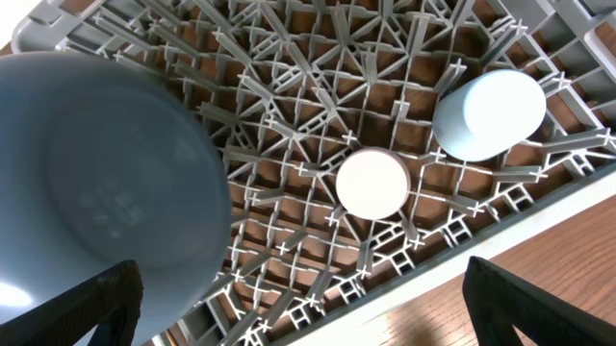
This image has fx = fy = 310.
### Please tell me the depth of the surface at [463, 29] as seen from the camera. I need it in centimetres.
33.2 cm

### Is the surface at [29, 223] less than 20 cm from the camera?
Yes

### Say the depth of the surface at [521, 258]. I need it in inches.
12.8 in

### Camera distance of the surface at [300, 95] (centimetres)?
36.3 cm

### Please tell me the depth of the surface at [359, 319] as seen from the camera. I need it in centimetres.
33.6 cm

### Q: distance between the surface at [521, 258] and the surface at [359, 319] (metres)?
0.182 m

